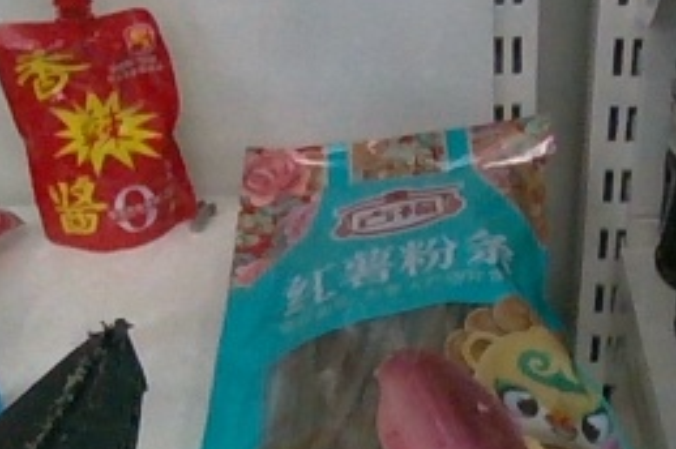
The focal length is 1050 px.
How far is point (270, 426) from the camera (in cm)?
48.4
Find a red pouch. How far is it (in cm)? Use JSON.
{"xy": [90, 84], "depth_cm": 60.5}
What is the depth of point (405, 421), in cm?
45.3
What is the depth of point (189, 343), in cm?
57.4
